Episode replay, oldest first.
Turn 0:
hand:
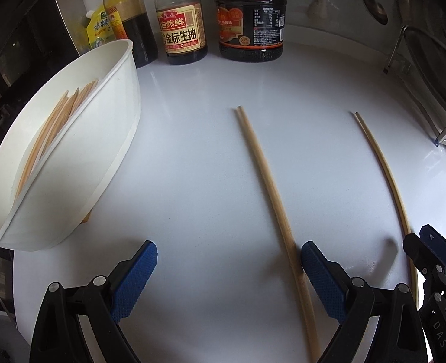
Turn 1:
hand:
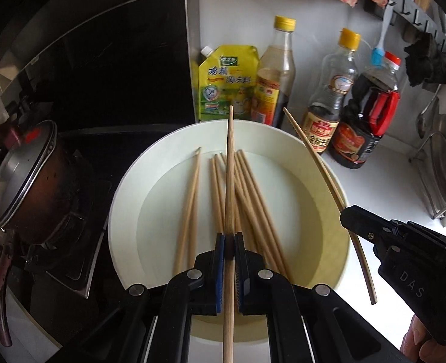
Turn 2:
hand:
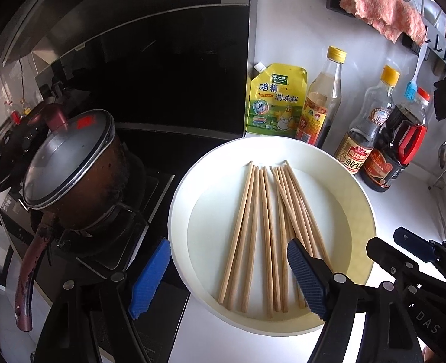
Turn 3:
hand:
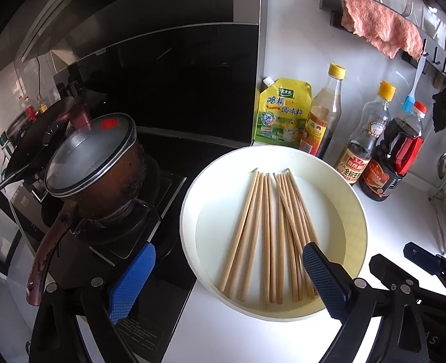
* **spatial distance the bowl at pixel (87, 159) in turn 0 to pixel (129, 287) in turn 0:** 87 mm
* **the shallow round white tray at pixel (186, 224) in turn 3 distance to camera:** 251 mm
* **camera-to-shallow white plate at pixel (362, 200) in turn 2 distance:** 228 mm
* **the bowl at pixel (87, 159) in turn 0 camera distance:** 100 mm
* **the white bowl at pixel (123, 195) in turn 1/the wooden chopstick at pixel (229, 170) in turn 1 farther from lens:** the white bowl
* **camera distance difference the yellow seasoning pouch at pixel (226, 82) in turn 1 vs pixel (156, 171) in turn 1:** 82 mm
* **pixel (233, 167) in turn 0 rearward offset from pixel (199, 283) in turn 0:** 39 mm
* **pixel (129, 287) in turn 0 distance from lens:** 71 mm
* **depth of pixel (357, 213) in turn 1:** 121 mm
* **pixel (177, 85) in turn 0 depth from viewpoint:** 210 mm
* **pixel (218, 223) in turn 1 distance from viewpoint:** 236 mm
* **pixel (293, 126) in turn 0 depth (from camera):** 161 mm
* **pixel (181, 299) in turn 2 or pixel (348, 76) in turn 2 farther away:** pixel (348, 76) in turn 2
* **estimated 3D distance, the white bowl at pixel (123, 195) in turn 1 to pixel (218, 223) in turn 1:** 128 mm
